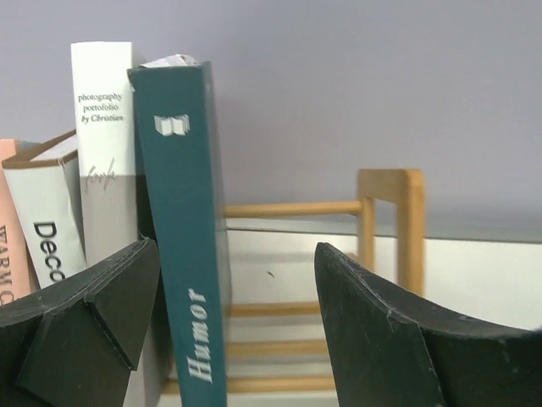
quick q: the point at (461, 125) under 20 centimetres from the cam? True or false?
False.
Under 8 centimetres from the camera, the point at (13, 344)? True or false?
True.
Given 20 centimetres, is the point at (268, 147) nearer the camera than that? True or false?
False.
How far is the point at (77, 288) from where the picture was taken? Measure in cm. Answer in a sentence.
Seen from the camera, the point at (77, 288) lies at a depth of 8.9 centimetres.
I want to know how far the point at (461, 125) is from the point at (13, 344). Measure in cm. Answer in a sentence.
The distance separating the point at (461, 125) and the point at (13, 344) is roughly 48.0 centimetres.
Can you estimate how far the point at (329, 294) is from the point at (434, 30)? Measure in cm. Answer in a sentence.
The distance of the point at (434, 30) from the point at (329, 294) is about 33.4 centimetres.
